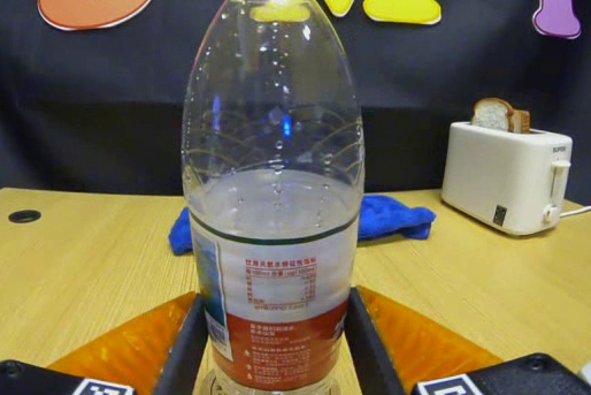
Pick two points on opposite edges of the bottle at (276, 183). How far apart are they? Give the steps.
True size ≈ 5.3 cm
Endpoints: (182, 183), (363, 183)
Apparent size = 363 - 182 = 181 px
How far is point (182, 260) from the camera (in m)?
0.366
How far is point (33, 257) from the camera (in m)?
0.326
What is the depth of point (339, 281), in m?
0.107
